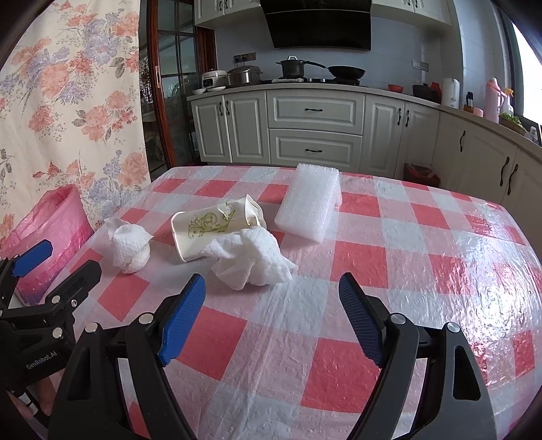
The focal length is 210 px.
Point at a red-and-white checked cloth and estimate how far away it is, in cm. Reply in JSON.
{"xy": [271, 361], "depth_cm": 12.6}
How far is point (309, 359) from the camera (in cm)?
12.5
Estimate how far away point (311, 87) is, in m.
1.244
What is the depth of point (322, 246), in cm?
21.8
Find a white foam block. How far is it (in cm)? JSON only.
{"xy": [313, 194], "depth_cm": 22.0}
